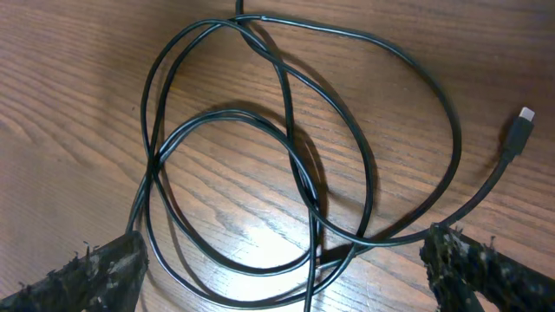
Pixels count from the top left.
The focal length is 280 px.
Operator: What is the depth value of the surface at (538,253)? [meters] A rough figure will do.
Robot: around 0.16 m
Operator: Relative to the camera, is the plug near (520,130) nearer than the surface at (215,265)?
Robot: yep
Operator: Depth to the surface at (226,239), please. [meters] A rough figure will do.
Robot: around 0.23 m
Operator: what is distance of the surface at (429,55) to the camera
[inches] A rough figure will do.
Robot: around 7 in
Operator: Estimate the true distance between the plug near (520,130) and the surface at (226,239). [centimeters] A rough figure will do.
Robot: around 21 cm
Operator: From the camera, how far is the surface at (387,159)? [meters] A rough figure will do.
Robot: around 0.19 m
